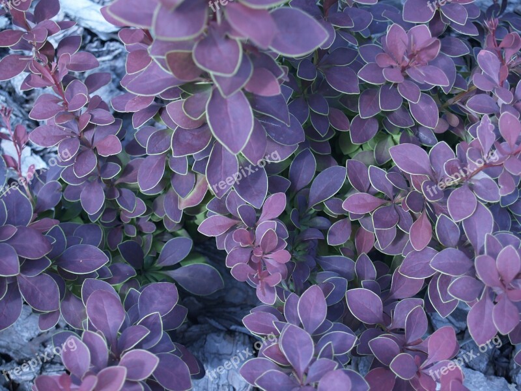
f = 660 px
Operator: Check the length of the purple leaf at (230, 120). [cm]
Robot: 2.5 cm
Operator: How wide is the purple leaf at (230, 120), so I know how far to open the claw? [cm]
Robot: 1.6 cm
Operator: What depth would a depth sensor at the camera report for the purple leaf at (230, 120)?
(A) 13.3 cm (B) 45.9 cm (C) 24.7 cm (D) 85.4 cm
Robot: C
